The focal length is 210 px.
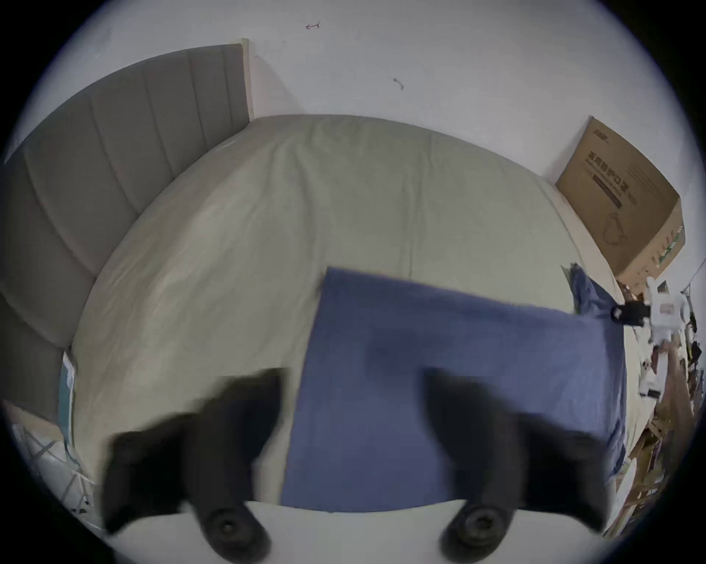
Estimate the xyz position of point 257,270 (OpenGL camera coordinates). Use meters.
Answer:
(-0.112, 0.015, -0.229)

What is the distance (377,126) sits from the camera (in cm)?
57.0

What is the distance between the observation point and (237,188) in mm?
319

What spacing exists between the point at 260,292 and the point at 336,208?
0.542ft

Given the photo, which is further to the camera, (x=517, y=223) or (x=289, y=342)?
(x=517, y=223)

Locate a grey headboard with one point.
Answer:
[115,160]

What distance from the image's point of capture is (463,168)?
452 millimetres

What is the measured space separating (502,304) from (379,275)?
17.1 cm

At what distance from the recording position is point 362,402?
164mm

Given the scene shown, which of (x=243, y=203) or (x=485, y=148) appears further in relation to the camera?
(x=485, y=148)

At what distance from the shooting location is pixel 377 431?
150 mm

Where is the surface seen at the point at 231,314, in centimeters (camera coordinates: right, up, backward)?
(-12.9, -3.4, -19.7)

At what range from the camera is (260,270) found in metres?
0.229

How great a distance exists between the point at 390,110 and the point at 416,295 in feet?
2.584

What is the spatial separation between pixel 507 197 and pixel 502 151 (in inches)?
19.61

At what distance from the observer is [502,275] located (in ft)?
0.850

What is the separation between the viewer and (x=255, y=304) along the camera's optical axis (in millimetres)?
206

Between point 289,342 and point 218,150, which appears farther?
point 218,150
